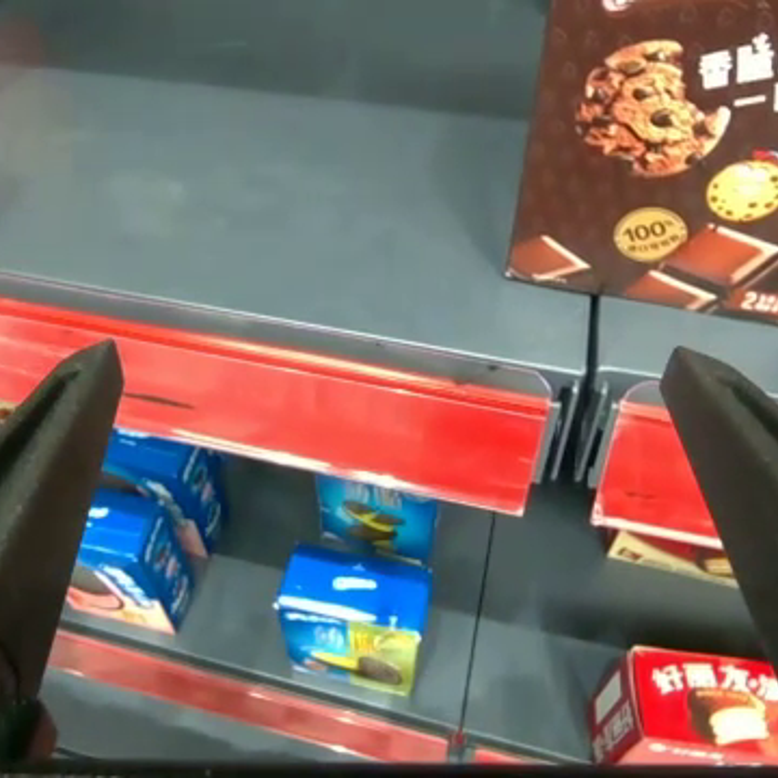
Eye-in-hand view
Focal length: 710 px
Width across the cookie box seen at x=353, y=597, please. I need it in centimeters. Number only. 10.1
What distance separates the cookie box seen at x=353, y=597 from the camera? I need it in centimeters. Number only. 47.7
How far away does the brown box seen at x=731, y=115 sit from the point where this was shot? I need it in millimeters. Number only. 172
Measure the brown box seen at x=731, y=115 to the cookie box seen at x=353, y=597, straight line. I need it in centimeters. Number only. 38.0
